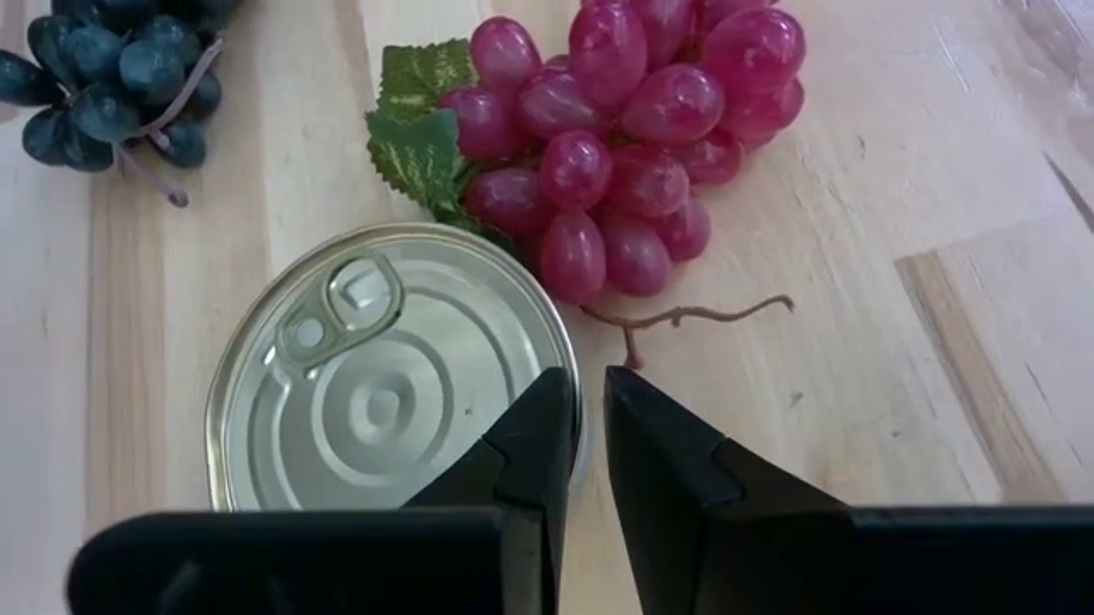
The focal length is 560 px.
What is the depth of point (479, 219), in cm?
13.6
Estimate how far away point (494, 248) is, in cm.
12.3
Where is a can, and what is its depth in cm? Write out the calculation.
Position in the image: (397, 339)
Edges: (213, 384), (571, 347)
Size in pixels = √((571 - 213)² + (384 - 347)²) = 360 px
True size ≈ 8.1 cm
Distance = focal length · true size / size in pixels = 560 · 8.1 / 360 = 12.6 cm
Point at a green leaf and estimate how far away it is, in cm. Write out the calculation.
Position in the image: (431, 69)
Edges: (382, 84), (474, 75)
Size in pixels = √((474 - 382)² + (84 - 75)²) = 92 px
True size ≈ 2.4 cm
Distance = focal length · true size / size in pixels = 560 · 2.4 / 92 = 14.6 cm
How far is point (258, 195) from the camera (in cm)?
19.7
